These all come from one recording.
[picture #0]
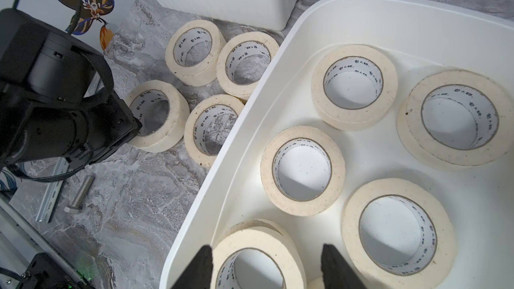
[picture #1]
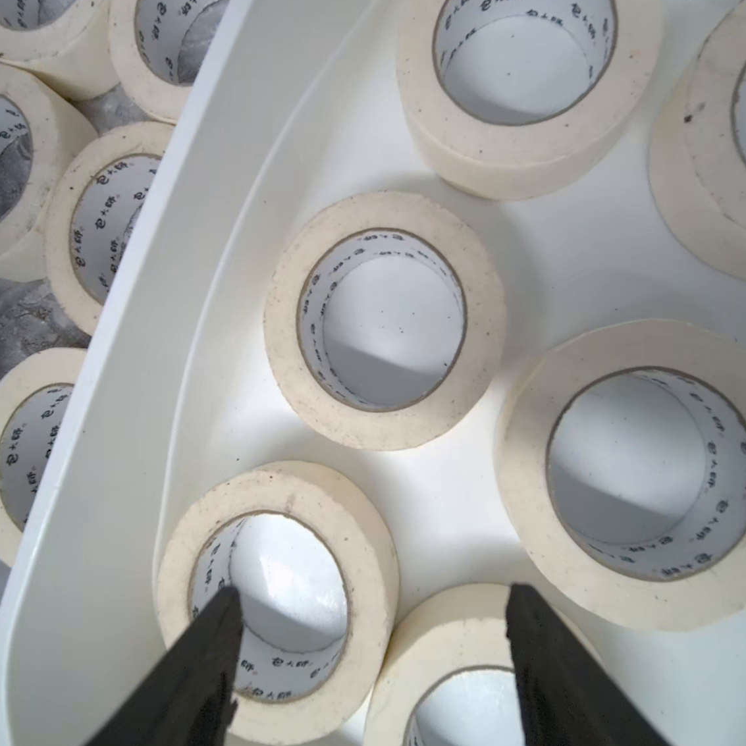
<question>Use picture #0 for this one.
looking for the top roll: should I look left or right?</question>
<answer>right</answer>
